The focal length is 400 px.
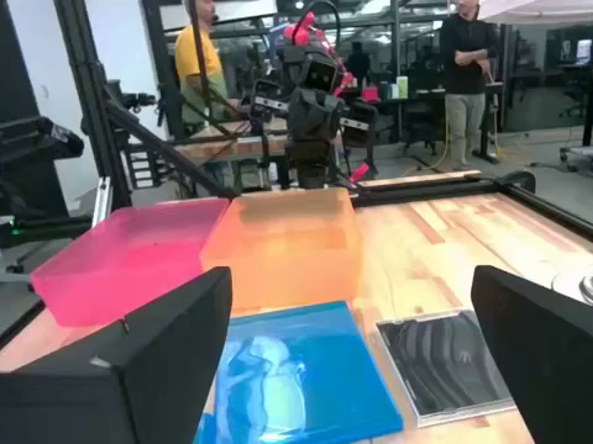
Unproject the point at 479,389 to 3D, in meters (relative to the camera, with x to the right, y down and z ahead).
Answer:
(0.145, 0.132, 0.306)

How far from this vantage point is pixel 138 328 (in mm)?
72

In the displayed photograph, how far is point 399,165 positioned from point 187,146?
3056 mm

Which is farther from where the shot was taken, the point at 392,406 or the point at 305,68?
the point at 305,68

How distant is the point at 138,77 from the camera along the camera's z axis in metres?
3.76

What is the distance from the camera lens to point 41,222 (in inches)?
32.61

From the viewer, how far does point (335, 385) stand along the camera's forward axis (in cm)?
32.6

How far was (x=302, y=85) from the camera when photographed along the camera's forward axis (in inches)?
22.85

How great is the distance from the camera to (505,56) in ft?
13.26

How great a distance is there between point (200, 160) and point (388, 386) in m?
1.57

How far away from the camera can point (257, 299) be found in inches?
18.19

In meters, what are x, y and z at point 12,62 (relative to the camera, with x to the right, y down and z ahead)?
(-1.949, -1.103, 2.878)

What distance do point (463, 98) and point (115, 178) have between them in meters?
3.25

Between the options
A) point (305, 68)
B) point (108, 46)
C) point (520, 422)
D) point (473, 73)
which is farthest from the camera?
point (108, 46)

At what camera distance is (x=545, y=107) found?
4.21 metres

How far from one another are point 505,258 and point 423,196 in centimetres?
28.8

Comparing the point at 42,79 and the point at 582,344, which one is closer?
the point at 582,344
